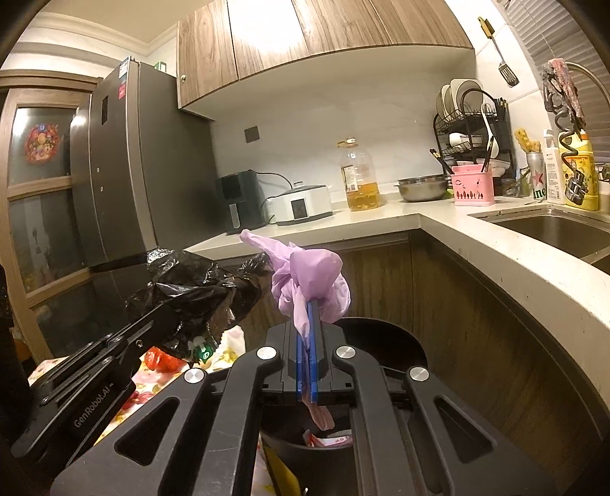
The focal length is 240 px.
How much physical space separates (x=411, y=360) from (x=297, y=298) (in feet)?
0.756

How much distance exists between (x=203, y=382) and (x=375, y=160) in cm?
129.1

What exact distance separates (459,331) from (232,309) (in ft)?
1.739

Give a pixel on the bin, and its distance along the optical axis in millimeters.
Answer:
(397, 343), 290 millimeters

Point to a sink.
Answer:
(553, 229)

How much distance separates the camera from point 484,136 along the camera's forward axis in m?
0.679

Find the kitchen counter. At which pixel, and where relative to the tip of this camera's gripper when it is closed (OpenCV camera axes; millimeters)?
[496, 260], offset (259, -22, 110)

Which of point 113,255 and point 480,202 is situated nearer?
point 480,202

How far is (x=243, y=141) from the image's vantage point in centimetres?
128.5

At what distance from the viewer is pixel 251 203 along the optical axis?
115.6 centimetres

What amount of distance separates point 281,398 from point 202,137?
4.811 feet

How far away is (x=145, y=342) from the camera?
4.28 inches

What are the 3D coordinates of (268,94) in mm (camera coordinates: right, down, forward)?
(-197, -869, 1110)

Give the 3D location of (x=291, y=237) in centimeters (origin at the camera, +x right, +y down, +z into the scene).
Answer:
(-3.9, -3.9, 77.0)

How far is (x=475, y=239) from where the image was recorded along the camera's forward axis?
0.991 ft

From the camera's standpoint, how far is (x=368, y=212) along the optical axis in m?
0.897

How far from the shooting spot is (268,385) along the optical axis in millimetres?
73

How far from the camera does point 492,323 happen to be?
11.42 inches

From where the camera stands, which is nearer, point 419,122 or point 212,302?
point 212,302

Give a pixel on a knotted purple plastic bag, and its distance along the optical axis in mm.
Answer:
(309, 279), 119 mm

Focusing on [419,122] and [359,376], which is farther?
[419,122]
